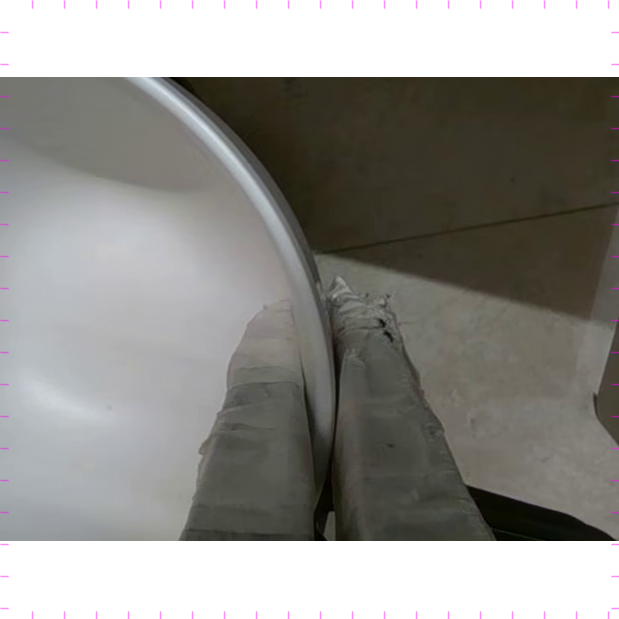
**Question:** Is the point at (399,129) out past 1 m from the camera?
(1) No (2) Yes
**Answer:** (1) No

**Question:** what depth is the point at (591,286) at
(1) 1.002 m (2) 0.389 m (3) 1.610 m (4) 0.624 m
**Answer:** (4) 0.624 m

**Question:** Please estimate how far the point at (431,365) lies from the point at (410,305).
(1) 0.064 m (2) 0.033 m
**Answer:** (1) 0.064 m

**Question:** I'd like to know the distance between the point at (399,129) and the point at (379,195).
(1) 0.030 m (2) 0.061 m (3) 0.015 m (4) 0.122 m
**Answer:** (2) 0.061 m

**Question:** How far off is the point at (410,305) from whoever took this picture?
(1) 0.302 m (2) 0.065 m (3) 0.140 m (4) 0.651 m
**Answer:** (4) 0.651 m

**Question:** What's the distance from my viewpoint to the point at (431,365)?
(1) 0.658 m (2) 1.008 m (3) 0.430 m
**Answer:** (1) 0.658 m

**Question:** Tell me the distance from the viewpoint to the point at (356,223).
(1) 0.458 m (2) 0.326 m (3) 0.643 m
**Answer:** (3) 0.643 m

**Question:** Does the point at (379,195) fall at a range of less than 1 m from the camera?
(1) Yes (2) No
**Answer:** (1) Yes

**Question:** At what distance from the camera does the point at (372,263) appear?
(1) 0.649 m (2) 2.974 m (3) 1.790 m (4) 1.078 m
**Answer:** (1) 0.649 m

